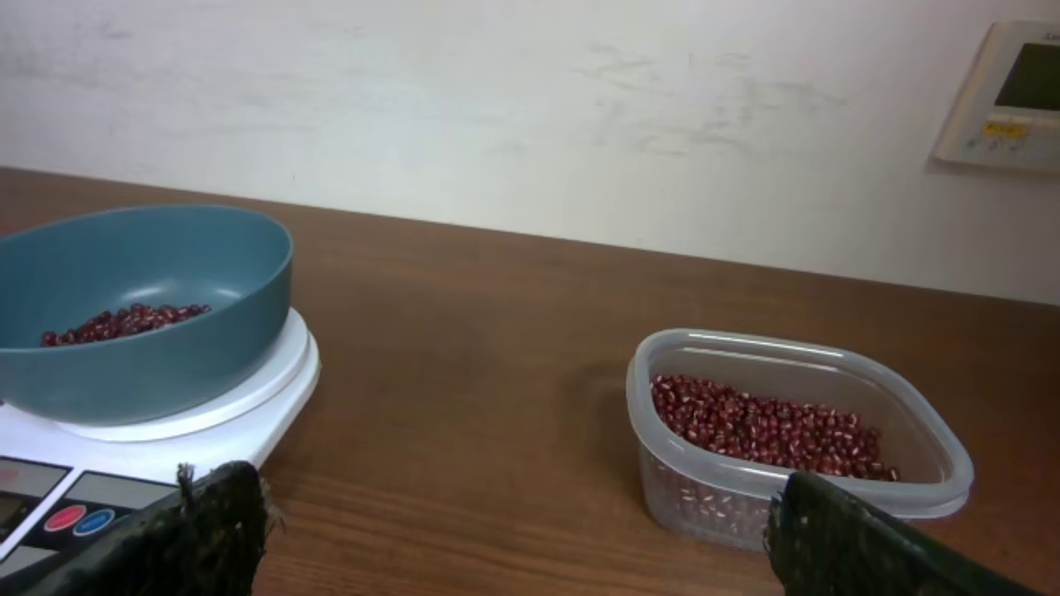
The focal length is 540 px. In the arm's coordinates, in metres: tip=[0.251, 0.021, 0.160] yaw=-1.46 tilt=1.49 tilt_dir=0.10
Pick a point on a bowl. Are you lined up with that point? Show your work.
Bowl: pixel (153, 255)
Spot straight below the gripper: below the picture
Error right in the picture ~ -0.248 m
Error up in the picture ~ 0.261 m
Picture right, in the arm's axes = (cos(yaw), sin(yaw)) = (cos(-1.46), sin(-1.46)) = (0.111, -0.994)
Picture up, in the arm's axes = (-sin(yaw), cos(yaw)) = (0.994, 0.111)
Move = error right * picture right + error up * picture up = -0.248 * (0.111, -0.994) + 0.261 * (0.994, 0.111) = (0.232, 0.275) m
Target = tip + move = (0.251, 0.021) + (0.232, 0.275) = (0.483, 0.296) m
Distance to move = sqrt(0.232**2 + 0.275**2) = 0.360 m
Lined up (within 0.02 m)? 0.360 >= 0.02, so no
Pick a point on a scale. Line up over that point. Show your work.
Scale: pixel (83, 472)
Spot straight below the gripper: below the picture
Error right in the picture ~ -0.213 m
Error up in the picture ~ 0.123 m
Picture right, in the arm's axes = (cos(yaw), sin(yaw)) = (cos(-1.46), sin(-1.46)) = (0.111, -0.994)
Picture up, in the arm's axes = (-sin(yaw), cos(yaw)) = (0.994, 0.111)
Move = error right * picture right + error up * picture up = -0.213 * (0.111, -0.994) + 0.123 * (0.994, 0.111) = (0.099, 0.225) m
Target = tip + move = (0.251, 0.021) + (0.099, 0.225) = (0.350, 0.246) m
Distance to move = sqrt(0.099**2 + 0.225**2) = 0.246 m
Already lined up (within 0.02 m)? 0.246 >= 0.02, so no
